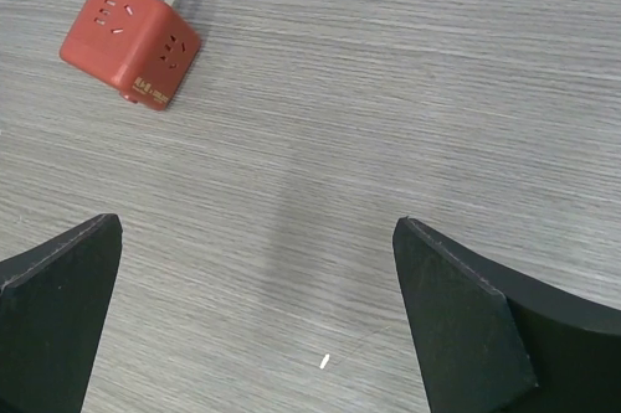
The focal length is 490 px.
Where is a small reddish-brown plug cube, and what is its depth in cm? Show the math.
Location: (131, 41)
Edge pixels: (85, 3), (191, 62)
Size in pixels = sqrt((191 - 85)**2 + (62 - 3)**2) = 121 px
Actual size ~ 7.2 cm
Distance = focal length * actual size / size in pixels = 490 * 7.2 / 121 = 29.2 cm
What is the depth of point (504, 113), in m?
0.268
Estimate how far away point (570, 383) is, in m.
0.064
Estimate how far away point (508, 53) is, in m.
0.272
